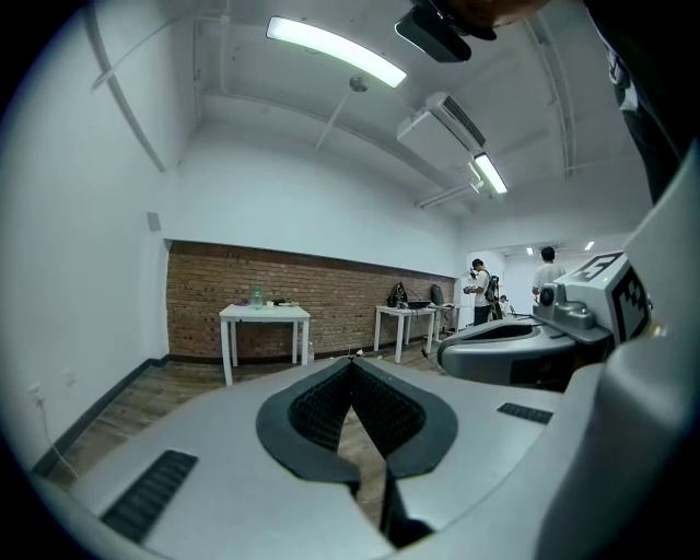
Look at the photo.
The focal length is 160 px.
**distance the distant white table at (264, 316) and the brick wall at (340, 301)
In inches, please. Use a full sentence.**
In the real scene, the distant white table at (264, 316) and the brick wall at (340, 301) are separated by 47.1 inches, point to point.

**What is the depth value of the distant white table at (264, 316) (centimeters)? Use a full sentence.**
Along the camera's viewing axis, the distant white table at (264, 316) is 133.8 centimeters out.

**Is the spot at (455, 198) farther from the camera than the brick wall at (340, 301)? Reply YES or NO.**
YES

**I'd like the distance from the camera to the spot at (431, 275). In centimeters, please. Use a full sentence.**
The distance from the camera to the spot at (431, 275) is 341.4 centimeters.

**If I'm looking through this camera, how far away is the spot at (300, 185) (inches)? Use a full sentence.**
The spot at (300, 185) lies at roughly 76.8 inches from the camera.

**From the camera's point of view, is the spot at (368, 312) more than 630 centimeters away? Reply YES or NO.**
NO

